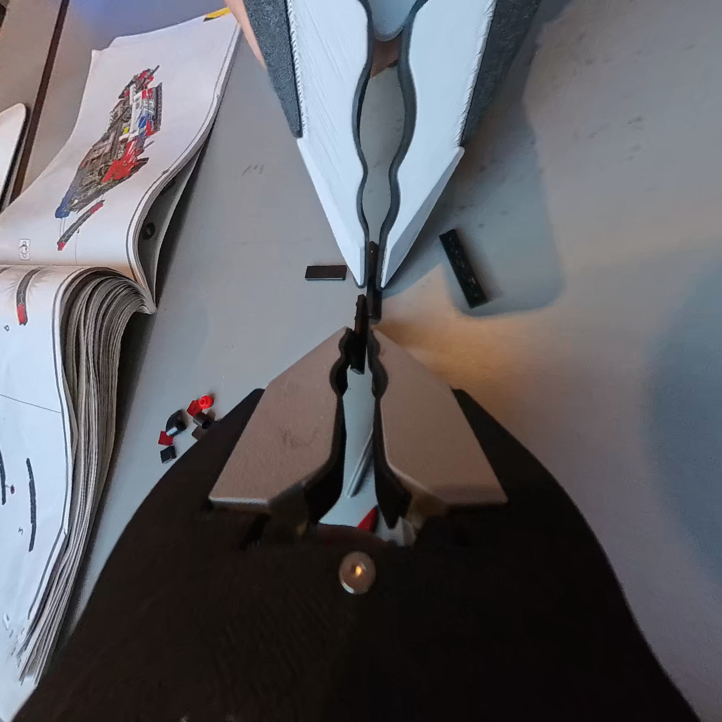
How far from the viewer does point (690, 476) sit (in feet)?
0.34

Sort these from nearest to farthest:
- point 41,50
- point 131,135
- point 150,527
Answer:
1. point 150,527
2. point 131,135
3. point 41,50

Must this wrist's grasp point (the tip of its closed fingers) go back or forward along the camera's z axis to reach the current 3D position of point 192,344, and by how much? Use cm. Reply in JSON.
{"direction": "forward", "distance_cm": 4.3}

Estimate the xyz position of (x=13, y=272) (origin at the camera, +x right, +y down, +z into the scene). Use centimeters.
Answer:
(-22.0, -5.6, 19.2)

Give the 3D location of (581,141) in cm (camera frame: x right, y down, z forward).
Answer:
(10.1, -10.0, 13.8)

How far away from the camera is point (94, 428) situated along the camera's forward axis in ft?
0.60

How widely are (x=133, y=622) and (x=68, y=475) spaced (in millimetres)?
194

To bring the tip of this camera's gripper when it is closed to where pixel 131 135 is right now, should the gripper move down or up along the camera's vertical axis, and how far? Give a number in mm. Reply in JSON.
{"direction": "up", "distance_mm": 179}

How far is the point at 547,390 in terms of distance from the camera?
124 mm

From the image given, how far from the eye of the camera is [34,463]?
19.4cm

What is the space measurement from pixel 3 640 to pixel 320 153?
1.084ft

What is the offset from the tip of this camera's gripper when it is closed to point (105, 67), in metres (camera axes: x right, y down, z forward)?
(-0.252, -0.274, 0.146)

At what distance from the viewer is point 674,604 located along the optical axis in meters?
0.10

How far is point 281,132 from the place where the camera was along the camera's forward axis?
0.21 m

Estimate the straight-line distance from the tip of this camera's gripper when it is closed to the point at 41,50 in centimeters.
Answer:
58.7

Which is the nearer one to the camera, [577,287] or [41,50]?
[577,287]

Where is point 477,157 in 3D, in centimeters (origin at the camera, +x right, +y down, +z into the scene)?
(5.9, -10.4, 15.4)

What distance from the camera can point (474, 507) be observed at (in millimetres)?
64

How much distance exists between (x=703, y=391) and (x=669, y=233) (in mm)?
63

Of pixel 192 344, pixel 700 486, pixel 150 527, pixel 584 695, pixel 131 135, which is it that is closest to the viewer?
pixel 584 695

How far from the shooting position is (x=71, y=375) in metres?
0.17

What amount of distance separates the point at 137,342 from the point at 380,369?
0.649 feet

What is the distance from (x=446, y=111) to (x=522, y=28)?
0.03 m

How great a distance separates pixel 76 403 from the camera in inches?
7.06

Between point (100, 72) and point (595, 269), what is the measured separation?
0.47 meters

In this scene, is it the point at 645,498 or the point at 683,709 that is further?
the point at 645,498

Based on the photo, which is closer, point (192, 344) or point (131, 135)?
point (192, 344)
